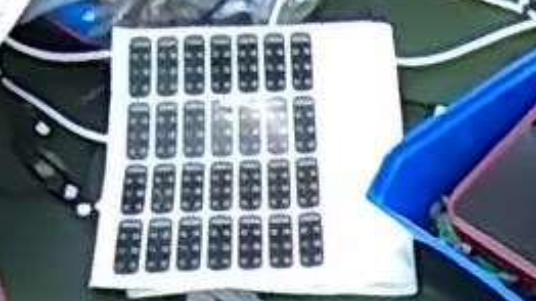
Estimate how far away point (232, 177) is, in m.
0.641
